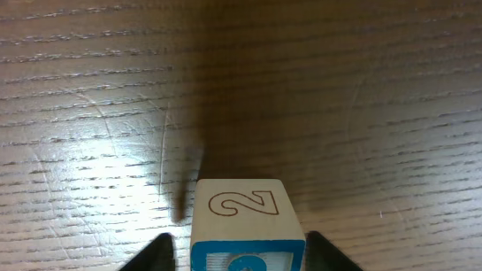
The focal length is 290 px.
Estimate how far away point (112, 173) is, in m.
0.095
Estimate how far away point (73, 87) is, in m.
0.083
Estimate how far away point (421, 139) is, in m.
0.099
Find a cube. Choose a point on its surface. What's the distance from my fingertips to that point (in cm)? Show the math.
Where the fingertips would meet: pixel (235, 254), depth ≈ 9.5 cm
Cube: pixel (248, 234), depth ≈ 7.3 cm
Ahead = object depth − fingertip depth = 7.3 − 9.5 = -2.2 cm
Right of the fingertips ≈ 0.3 cm
Down from the fingertips ≈ -1.3 cm
Straight-line distance = √(ahead² + right² + down²) = √((-2.2)² + 0.3² + (-1.3)²) = 2.6 cm
